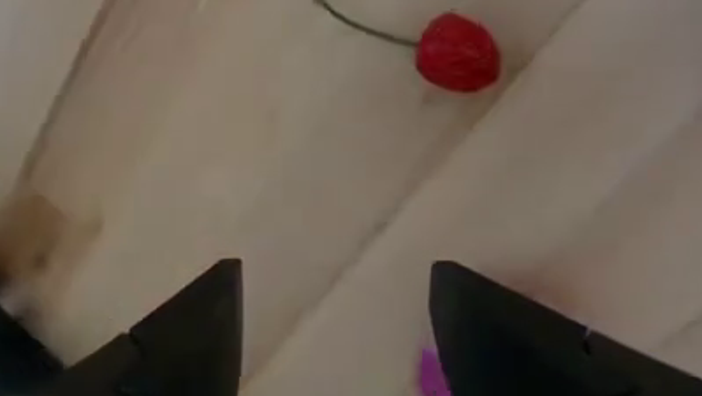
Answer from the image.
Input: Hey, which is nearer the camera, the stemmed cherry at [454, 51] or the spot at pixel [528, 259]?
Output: the stemmed cherry at [454, 51]
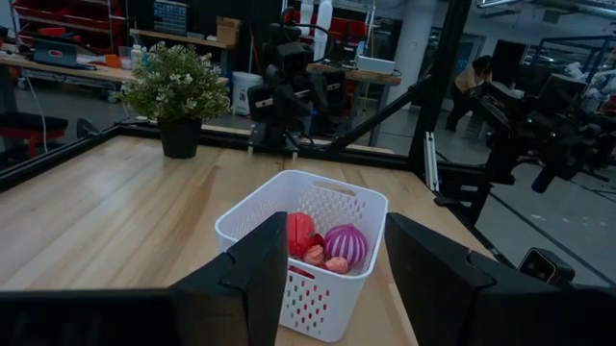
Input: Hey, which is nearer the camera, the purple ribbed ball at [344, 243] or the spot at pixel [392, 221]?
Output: the spot at pixel [392, 221]
